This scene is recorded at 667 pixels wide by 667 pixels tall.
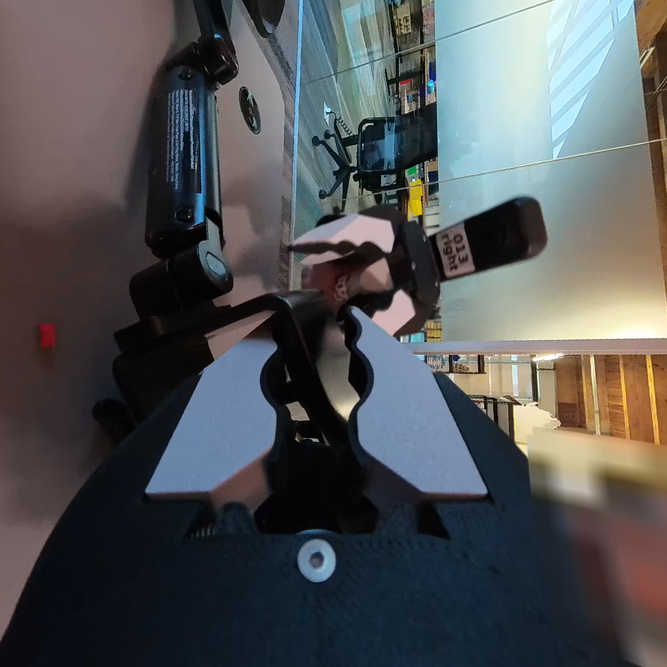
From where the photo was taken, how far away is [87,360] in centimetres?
14.3

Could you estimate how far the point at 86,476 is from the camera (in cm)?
13.9

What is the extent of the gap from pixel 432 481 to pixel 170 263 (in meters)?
0.12

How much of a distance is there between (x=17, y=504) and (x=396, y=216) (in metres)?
0.27

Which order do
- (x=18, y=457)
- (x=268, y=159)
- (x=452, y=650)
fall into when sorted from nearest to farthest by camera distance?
1. (x=452, y=650)
2. (x=18, y=457)
3. (x=268, y=159)

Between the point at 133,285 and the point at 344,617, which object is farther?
the point at 133,285

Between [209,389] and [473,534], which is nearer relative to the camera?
[473,534]

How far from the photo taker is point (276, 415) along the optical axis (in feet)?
0.25

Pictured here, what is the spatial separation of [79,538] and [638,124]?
2.41m

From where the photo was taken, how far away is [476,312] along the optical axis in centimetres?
171.2

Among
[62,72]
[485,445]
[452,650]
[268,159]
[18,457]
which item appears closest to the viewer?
[452,650]

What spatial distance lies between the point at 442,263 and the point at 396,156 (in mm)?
2596

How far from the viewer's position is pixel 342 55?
345.8cm

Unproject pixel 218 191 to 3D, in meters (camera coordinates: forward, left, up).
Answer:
(0.160, 0.059, 0.072)

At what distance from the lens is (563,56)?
1.78 metres

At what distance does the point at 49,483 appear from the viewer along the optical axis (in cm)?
12.5

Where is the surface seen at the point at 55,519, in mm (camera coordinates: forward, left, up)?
(126, 119, -80)

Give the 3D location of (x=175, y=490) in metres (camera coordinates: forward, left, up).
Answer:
(0.061, 0.032, -0.032)

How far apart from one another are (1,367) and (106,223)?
0.08 m

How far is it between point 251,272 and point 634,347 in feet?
5.82

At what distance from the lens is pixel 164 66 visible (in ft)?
0.63

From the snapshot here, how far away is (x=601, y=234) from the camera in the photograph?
1585mm

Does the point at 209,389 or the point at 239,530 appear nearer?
the point at 239,530
